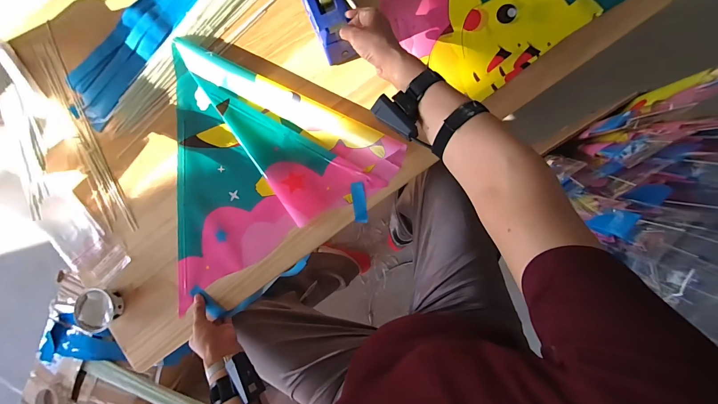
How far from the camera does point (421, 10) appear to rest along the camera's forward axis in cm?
60.8

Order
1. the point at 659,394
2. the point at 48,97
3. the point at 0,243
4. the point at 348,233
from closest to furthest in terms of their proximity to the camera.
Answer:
the point at 659,394, the point at 48,97, the point at 348,233, the point at 0,243

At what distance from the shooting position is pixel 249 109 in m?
0.626

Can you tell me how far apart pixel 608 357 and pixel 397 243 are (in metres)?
0.820

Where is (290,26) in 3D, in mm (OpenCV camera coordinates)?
(-141, -360, 637)

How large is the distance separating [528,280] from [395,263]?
90.8 cm

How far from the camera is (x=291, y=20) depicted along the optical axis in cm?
63.8

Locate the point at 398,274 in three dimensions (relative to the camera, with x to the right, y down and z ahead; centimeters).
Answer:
(14.6, 27.0, 115.6)

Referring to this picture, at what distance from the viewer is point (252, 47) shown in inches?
25.01

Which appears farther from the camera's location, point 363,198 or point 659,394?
point 363,198

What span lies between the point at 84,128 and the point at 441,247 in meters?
0.780

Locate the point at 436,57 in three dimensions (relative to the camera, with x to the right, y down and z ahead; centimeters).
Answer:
(15.1, -28.2, 60.6)

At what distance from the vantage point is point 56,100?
2.247 ft

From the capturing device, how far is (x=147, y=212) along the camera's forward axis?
0.644 metres

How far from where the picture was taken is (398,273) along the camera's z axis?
115.5 centimetres

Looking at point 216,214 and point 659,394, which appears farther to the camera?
point 216,214

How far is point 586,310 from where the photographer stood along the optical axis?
217 millimetres

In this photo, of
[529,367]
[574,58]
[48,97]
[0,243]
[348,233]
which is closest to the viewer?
[529,367]

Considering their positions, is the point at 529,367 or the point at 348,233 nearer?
the point at 529,367

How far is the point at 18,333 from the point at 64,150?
53.59 inches

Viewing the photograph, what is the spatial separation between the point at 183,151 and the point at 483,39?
2.096ft

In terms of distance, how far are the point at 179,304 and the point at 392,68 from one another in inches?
23.70

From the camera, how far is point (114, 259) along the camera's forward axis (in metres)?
0.643
